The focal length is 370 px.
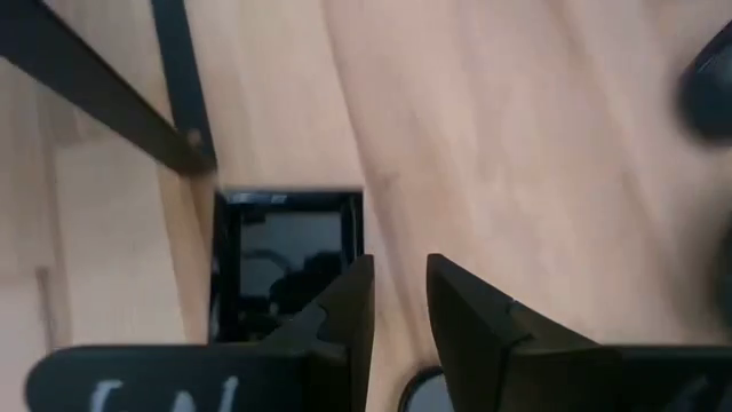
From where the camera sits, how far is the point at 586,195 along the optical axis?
189 millimetres

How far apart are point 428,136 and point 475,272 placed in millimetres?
70

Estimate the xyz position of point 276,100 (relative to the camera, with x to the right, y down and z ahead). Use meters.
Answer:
(-0.045, -0.053, 0.180)

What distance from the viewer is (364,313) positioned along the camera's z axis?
76 mm

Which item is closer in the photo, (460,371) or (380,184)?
(460,371)

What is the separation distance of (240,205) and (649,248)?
203mm

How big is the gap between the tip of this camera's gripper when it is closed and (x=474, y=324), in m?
0.042

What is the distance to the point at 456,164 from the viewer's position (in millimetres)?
184

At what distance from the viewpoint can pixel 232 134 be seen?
6.88 inches

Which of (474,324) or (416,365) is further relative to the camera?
(416,365)

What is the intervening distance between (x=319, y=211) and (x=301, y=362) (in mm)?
138

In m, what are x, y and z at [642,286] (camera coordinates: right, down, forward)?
(0.136, 0.039, 0.183)

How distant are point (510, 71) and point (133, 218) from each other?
20.0 centimetres

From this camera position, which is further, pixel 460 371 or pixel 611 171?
pixel 611 171

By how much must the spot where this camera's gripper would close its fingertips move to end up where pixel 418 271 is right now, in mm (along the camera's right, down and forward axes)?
(13, 10, 62)

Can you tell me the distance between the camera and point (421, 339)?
0.166 meters

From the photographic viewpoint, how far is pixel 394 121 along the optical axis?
185 millimetres

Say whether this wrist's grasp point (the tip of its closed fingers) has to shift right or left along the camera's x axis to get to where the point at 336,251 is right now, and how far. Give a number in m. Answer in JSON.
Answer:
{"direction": "left", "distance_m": 0.025}

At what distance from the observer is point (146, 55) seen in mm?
178

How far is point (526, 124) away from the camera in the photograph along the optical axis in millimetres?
193

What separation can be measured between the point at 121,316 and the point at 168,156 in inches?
2.87

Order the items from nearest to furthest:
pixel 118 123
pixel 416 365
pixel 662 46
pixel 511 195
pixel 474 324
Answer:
pixel 474 324 < pixel 118 123 < pixel 416 365 < pixel 511 195 < pixel 662 46

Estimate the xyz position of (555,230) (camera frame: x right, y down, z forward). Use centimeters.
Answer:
(9.3, 1.1, 18.3)

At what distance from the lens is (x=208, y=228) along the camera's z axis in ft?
0.542

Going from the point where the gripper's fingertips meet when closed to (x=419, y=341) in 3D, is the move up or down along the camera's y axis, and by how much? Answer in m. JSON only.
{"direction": "down", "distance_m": 0.040}

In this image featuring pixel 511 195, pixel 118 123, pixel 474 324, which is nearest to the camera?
pixel 474 324

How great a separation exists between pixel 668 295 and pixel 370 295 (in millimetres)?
181
